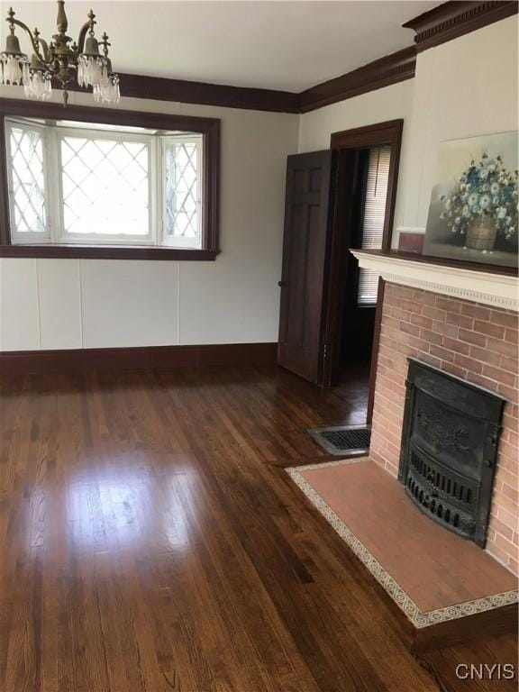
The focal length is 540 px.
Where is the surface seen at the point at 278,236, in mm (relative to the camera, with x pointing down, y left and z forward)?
(-1087, -192, 5383)

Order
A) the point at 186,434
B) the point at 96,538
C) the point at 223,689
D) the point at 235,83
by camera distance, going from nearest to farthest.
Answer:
the point at 223,689, the point at 96,538, the point at 186,434, the point at 235,83

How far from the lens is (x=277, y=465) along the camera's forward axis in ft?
11.0

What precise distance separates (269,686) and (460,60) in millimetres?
2897

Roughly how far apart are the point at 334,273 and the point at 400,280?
1672 millimetres

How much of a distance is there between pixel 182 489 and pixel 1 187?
3.03m

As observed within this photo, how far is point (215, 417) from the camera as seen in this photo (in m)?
4.10

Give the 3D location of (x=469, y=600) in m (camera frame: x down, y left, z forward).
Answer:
(1.04, -0.86, 2.21)

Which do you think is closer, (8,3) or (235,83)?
(8,3)

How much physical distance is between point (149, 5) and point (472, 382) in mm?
2630

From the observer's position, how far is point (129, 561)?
2408 mm

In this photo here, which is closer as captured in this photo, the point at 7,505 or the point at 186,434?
the point at 7,505

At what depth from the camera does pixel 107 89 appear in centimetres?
239

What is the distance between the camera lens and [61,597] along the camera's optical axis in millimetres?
2172

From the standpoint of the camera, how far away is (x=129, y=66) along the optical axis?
4.26m

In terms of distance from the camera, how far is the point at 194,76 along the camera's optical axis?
452 centimetres

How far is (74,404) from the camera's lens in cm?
424

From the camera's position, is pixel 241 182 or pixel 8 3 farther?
pixel 241 182

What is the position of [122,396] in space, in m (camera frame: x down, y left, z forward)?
(0.41, 1.13, 4.46)

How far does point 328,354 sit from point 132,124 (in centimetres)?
263

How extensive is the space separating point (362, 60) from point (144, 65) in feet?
5.50

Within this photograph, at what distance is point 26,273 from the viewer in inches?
185

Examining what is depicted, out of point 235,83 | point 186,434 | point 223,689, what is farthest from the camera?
point 235,83
